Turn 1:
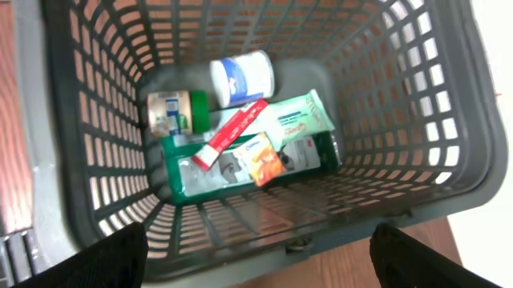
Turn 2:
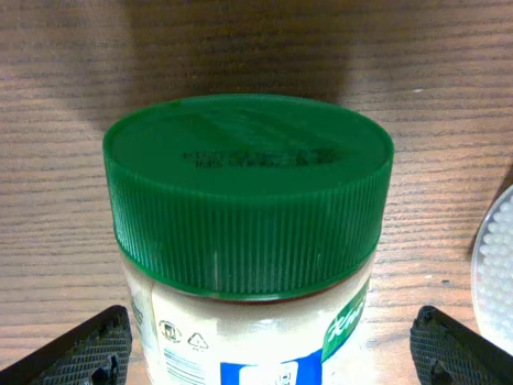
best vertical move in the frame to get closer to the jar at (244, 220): up
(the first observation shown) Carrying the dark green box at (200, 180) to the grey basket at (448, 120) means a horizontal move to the right in the frame.
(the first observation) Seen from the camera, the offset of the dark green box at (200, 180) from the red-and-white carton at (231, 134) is 47mm left, 74mm down and 15mm back.
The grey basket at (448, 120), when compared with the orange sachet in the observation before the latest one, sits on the right.
